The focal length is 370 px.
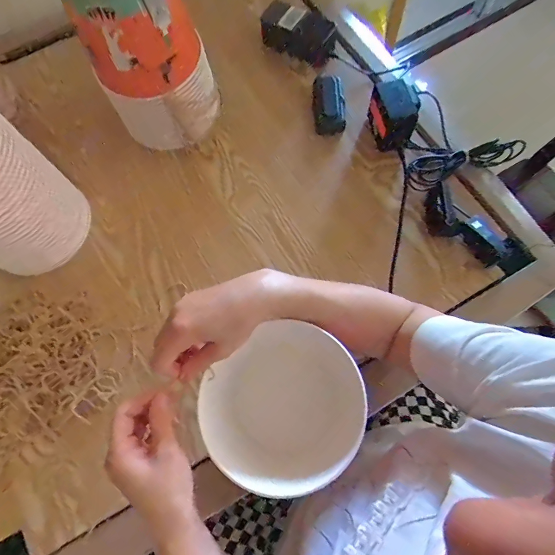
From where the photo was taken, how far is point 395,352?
0.418 m

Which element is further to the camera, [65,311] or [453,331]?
[65,311]

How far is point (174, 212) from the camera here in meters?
0.586

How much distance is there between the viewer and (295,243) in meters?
0.559

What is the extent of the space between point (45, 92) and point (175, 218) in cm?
37.4

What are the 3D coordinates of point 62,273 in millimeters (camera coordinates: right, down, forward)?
(-327, -7, 554)

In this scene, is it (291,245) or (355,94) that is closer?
(291,245)

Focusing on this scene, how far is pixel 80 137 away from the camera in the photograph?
634mm

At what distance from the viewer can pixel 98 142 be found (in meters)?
0.629

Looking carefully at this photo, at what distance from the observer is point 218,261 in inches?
21.87

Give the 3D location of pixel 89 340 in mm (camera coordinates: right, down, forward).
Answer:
(-264, 88, 511)

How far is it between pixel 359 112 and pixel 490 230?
0.286 metres

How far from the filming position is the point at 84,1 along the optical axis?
407mm

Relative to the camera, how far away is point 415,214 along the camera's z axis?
1.805 ft

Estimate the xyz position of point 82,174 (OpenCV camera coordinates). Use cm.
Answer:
(-32.6, -17.3, 61.0)

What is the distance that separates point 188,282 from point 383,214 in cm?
31.8

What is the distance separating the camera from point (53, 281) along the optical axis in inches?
21.53

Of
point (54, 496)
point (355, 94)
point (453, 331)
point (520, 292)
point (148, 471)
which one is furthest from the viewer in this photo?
point (355, 94)

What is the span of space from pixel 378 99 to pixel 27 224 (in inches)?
21.47

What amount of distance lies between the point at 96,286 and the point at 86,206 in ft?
0.448

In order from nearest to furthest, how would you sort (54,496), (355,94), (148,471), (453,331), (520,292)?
(148,471) → (453,331) → (54,496) → (520,292) → (355,94)

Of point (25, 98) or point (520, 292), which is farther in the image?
point (25, 98)

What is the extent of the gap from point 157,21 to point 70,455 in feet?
1.814
